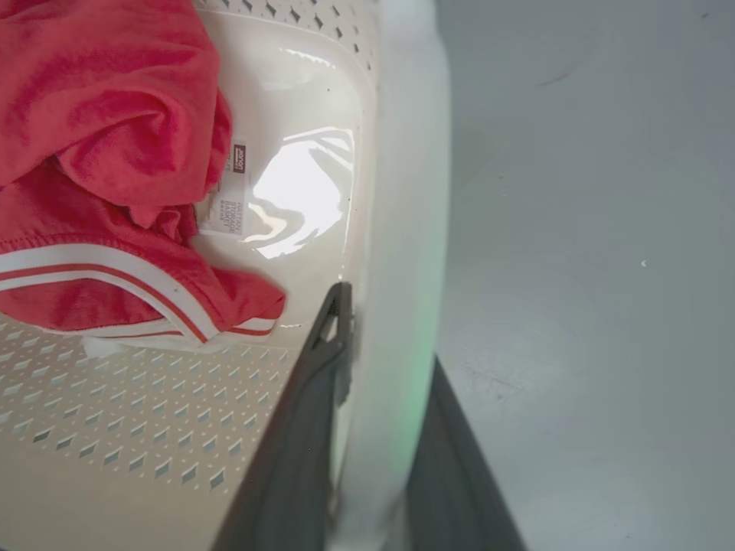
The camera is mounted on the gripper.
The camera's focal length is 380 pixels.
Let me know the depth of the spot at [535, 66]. 7.6 in
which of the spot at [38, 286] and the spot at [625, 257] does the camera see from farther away the spot at [625, 257]
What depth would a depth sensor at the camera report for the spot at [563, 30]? 7.4 in
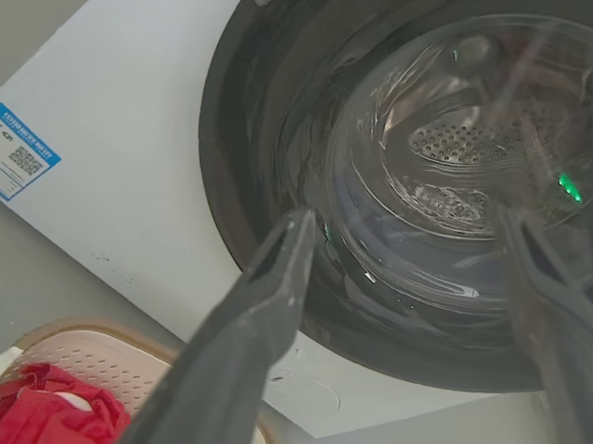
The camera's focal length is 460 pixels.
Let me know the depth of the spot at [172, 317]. 25.3 in
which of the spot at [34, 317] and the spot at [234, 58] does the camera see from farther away the spot at [34, 317]
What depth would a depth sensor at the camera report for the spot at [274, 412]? 29.3 in
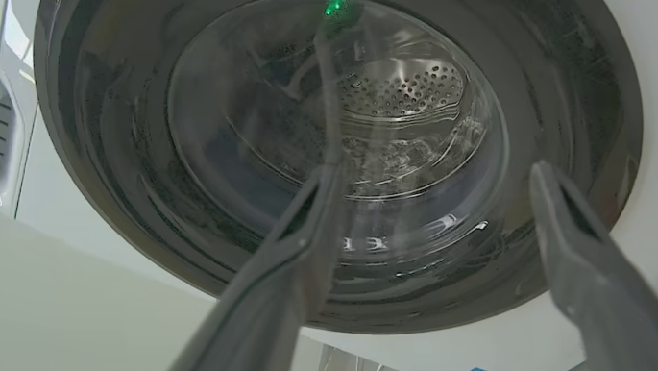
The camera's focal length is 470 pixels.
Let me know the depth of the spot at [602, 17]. 10.9 in
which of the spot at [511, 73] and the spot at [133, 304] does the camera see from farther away the spot at [133, 304]
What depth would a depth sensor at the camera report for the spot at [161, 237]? 20.8 in
